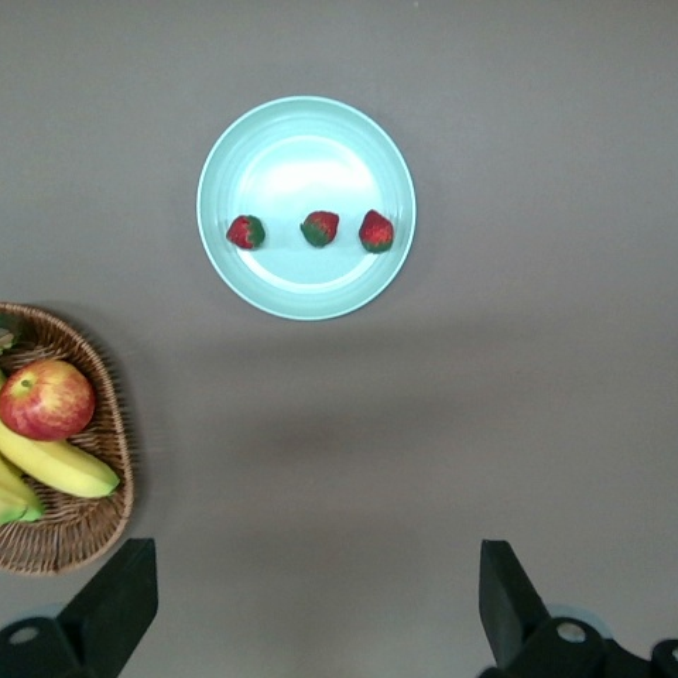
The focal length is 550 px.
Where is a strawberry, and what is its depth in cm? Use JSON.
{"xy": [319, 225], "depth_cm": 49.1}
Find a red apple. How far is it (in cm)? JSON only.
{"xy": [47, 401], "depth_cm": 48.1}
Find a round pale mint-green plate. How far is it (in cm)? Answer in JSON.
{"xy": [298, 156], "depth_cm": 50.5}
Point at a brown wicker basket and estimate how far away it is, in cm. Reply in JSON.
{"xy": [78, 528], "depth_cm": 56.6}
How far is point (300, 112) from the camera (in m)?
0.491
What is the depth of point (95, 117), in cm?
50.1
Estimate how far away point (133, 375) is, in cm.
54.9
